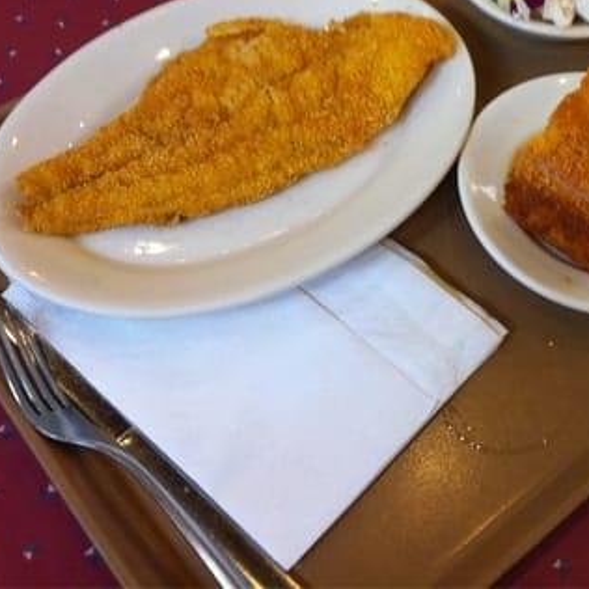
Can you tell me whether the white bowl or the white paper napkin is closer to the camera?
The white paper napkin
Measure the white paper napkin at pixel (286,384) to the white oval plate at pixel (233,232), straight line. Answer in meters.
0.084 meters
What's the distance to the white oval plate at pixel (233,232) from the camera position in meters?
0.553 meters
